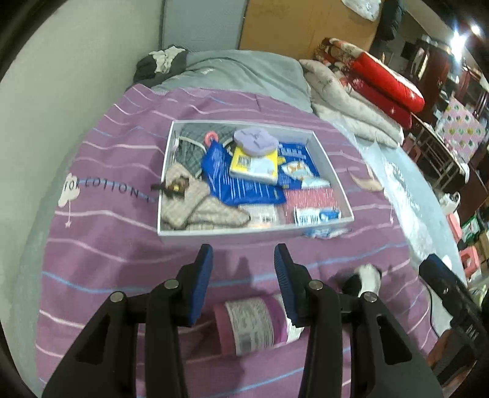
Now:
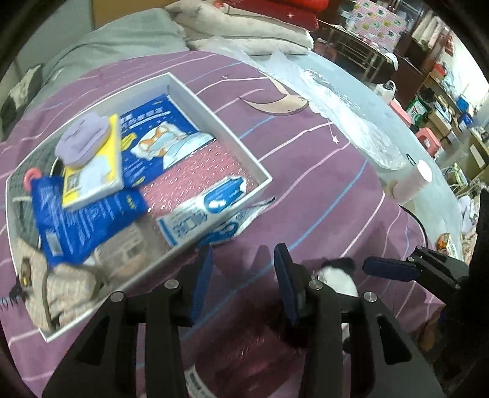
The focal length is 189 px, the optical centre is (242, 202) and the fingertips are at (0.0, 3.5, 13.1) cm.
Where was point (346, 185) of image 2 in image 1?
[388, 244]
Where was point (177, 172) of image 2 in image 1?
[308, 193]
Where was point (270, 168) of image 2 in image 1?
[354, 214]
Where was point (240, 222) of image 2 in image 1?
[331, 232]
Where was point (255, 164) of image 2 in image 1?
[348, 208]
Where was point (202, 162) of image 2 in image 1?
[321, 194]
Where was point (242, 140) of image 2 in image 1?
[345, 193]
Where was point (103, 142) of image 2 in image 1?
[272, 152]
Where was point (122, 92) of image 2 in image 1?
[284, 129]
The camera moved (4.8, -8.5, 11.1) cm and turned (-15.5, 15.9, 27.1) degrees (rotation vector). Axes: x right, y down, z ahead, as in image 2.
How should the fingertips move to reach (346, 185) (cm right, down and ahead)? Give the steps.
In image 1: (388, 244)
Lens distortion: too large to triangulate
Depth ≈ 17.9 cm
Right of the camera ≈ 11.1 cm
Down from the camera ≈ -1.8 cm
From the fingertips = (right, down, depth) - fingertips = (11.1, -1.8, 17.9) - (0.0, 3.5, 13.1) = (11.1, -5.3, 4.8) cm
Is that point where the fingertips would close? no
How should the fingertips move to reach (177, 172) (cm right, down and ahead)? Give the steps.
In image 1: (308, 193)
Lens distortion: too large to triangulate
Depth ≈ 15.6 cm
Right of the camera ≈ -5.6 cm
Down from the camera ≈ -2.6 cm
From the fingertips = (right, down, depth) - fingertips = (-5.6, -2.6, 15.6) - (0.0, 3.5, 13.1) = (-5.6, -6.1, 2.5) cm
Is that point where the fingertips would close? no
